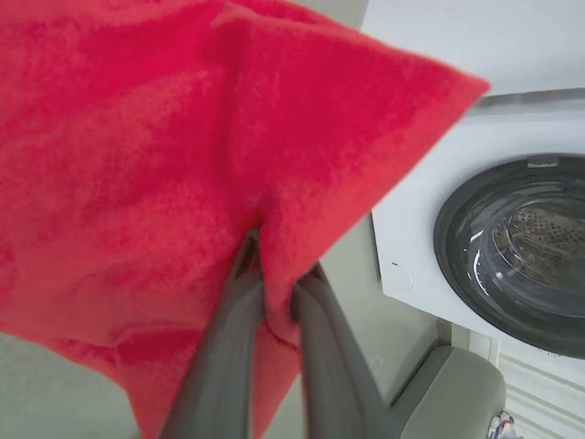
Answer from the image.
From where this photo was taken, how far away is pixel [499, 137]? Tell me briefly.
Looking through the camera, pixel [499, 137] is about 59.7 cm away.
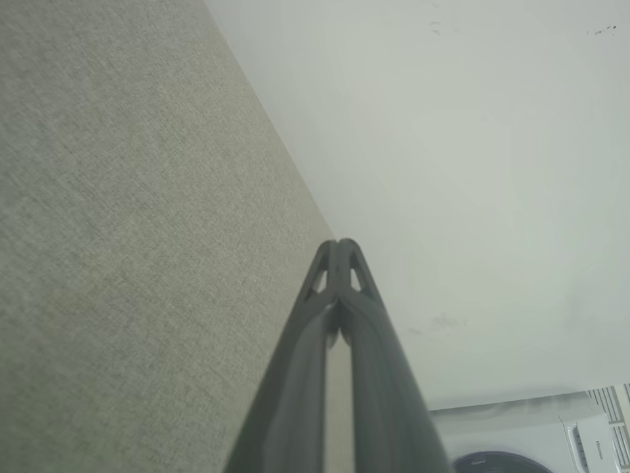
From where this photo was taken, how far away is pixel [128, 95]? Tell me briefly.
Looking through the camera, pixel [128, 95] is about 20.1 cm away.
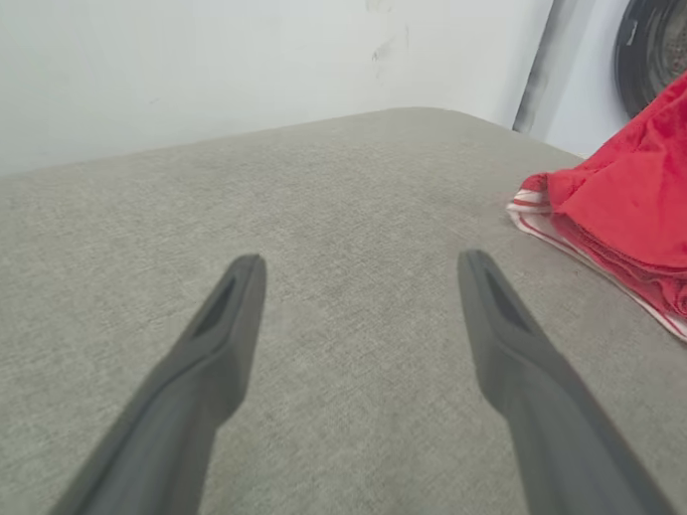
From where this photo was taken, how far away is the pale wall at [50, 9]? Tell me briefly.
Looking through the camera, the pale wall at [50, 9] is about 44.4 cm away.
